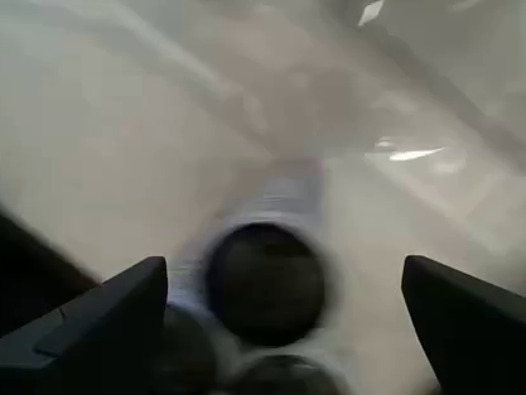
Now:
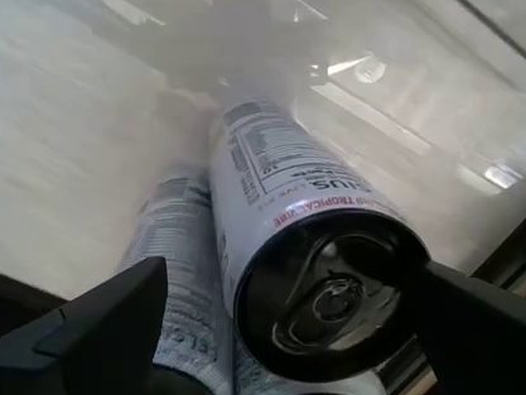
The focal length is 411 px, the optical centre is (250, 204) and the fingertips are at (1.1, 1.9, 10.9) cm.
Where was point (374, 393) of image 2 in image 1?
[341, 367]
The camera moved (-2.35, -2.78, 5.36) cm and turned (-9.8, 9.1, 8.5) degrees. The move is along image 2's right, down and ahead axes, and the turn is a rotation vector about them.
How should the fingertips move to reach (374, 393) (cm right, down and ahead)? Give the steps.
Match in image 1: (341, 367)
Lens distortion: small
Without the rotation = (341, 367) rotated by (9.8, -9.1, -8.5) degrees = (288, 278)
Parallax in y = 278 - 393 = -115 px
Pixels from centre = 278 - 204 = 74 px
Depth = (focal length · move down - pixels from centre · move ahead) / parallax = (411 · (-2.78) - 74 · 5.36) / (-115) = (-1142.58 - 396.64) / (-115) = -1539.22 / (-115) = 13.4 cm
Right of the camera = (x - centre x) · depth / focal length = (374 - 250) · 13.4 / 411 = 4.0 cm
Down from the camera = (y - centre y) · depth / focal length = (393 - 204) · 13.4 / 411 = 6.2 cm
Offset = (right, down, depth) - fingertips = (4.0, 6.2, 13.4) - (1.1, 1.9, 10.9) = (2.9, 4.3, 2.5) cm
Would closing now pinch that exact spot? no
